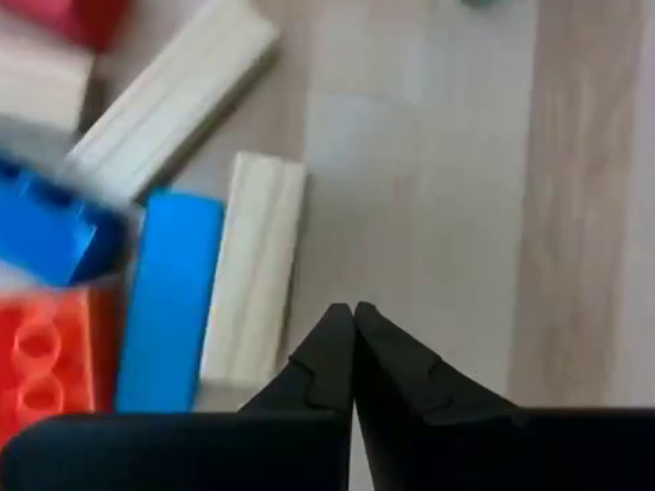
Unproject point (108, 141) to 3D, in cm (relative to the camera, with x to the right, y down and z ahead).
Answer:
(-7.0, -3.3, 13.8)

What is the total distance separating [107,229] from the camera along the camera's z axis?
134mm

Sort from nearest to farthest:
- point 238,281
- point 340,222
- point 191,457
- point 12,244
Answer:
point 191,457, point 12,244, point 238,281, point 340,222

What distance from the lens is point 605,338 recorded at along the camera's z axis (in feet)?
0.622

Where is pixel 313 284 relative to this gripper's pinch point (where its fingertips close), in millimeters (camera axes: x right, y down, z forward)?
(-11, -6, 56)

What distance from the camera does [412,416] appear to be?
0.062 meters

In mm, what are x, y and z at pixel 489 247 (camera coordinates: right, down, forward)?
(64, 1, 179)

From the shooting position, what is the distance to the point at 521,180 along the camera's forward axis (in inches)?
7.16

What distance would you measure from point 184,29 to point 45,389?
121 mm

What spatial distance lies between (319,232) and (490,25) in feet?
0.354

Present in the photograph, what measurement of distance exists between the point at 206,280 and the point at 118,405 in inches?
1.93

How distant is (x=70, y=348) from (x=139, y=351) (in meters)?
0.020

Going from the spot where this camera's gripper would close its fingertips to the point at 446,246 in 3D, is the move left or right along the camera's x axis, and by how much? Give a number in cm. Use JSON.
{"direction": "right", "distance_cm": 4.2}

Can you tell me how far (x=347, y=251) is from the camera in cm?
16.8

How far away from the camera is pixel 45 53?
0.137 m

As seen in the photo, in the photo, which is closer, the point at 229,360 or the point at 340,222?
the point at 229,360

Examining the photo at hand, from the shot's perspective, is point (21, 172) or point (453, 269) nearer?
point (21, 172)

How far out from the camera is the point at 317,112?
166 millimetres

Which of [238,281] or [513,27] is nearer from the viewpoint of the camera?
[238,281]

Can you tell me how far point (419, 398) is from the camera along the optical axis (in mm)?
62

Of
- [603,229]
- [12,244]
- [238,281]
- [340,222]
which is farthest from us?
[603,229]

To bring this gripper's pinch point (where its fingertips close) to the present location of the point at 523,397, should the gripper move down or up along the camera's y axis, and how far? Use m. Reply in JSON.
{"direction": "down", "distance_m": 0.042}

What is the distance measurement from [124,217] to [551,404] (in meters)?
0.182

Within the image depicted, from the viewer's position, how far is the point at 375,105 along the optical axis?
170 millimetres

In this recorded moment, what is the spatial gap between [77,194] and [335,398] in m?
0.116

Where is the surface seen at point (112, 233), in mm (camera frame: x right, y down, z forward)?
(-69, -4, 137)

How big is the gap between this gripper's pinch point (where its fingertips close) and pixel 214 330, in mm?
56
